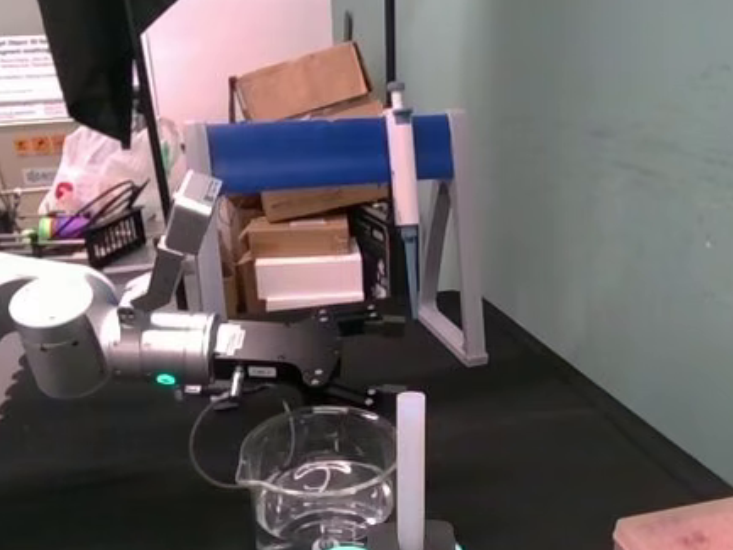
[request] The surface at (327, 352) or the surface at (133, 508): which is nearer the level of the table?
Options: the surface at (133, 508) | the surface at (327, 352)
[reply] the surface at (133, 508)
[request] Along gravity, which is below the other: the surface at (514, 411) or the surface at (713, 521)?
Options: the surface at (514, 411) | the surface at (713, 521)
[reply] the surface at (514, 411)
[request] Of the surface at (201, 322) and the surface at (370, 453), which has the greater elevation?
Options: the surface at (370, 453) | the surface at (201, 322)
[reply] the surface at (201, 322)
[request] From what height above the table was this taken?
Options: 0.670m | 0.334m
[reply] 0.334m
